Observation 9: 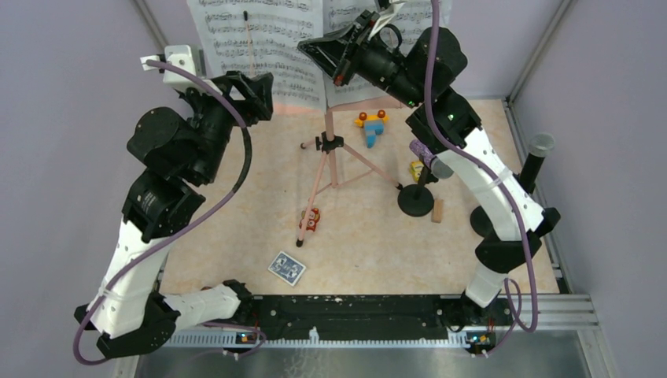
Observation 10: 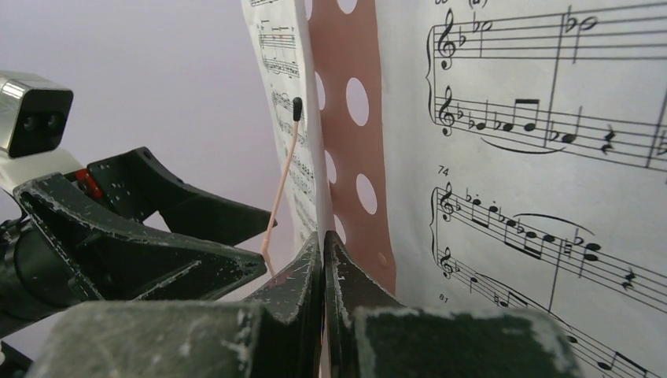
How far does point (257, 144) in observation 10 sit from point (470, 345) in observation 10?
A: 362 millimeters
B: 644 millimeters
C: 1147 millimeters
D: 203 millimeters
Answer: B: 644 millimeters
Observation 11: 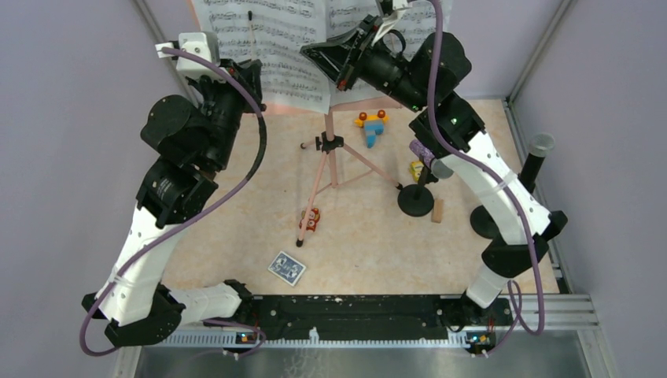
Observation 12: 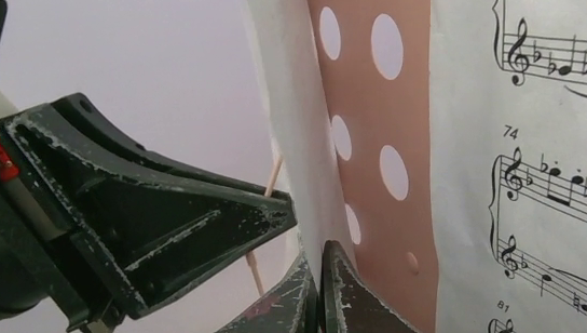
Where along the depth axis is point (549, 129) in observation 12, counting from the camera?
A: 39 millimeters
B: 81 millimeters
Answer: B: 81 millimeters
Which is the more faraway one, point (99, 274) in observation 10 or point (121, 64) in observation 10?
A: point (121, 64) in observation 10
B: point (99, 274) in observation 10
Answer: A: point (121, 64) in observation 10
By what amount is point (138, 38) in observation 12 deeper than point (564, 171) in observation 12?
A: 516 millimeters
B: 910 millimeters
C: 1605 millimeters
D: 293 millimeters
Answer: A: 516 millimeters
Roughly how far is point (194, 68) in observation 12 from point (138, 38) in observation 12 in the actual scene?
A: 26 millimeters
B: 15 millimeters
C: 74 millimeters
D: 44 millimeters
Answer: C: 74 millimeters
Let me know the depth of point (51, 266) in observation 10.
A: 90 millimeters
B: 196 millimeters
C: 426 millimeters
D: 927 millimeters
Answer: B: 196 millimeters
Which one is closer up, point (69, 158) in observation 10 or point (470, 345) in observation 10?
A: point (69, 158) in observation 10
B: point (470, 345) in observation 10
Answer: B: point (470, 345) in observation 10
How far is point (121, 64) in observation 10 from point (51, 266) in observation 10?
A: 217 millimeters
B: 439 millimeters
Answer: B: 439 millimeters
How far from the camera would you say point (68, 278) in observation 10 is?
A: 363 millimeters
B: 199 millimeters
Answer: B: 199 millimeters
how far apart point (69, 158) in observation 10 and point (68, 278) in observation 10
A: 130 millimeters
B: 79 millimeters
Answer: B: 79 millimeters
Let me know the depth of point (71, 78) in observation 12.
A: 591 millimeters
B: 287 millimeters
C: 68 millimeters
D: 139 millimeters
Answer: A: 591 millimeters
